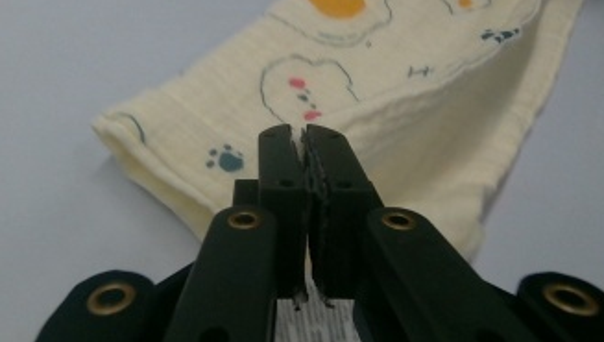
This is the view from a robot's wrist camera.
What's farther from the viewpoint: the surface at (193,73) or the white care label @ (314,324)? surface at (193,73)
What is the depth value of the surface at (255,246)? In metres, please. 0.070
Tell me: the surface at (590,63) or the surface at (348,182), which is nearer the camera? surface at (348,182)
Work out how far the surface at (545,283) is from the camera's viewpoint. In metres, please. 0.064
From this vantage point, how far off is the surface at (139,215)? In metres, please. 0.160
